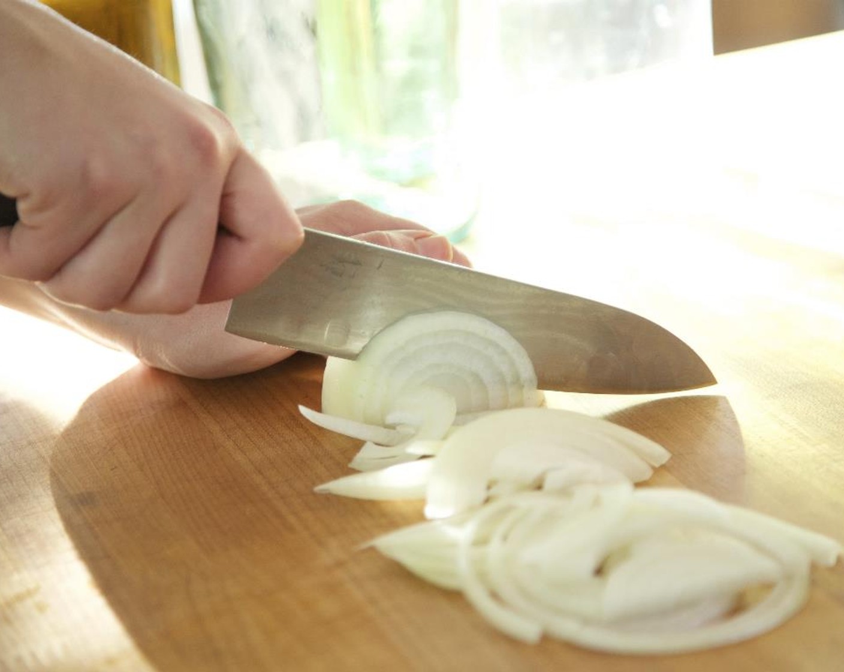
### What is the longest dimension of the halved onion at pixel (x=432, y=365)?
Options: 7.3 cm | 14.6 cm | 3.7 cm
7.3 cm

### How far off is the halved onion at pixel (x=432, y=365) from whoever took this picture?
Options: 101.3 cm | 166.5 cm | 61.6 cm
61.6 cm

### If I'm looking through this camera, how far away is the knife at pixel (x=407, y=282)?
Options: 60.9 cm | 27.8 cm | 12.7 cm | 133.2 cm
60.9 cm

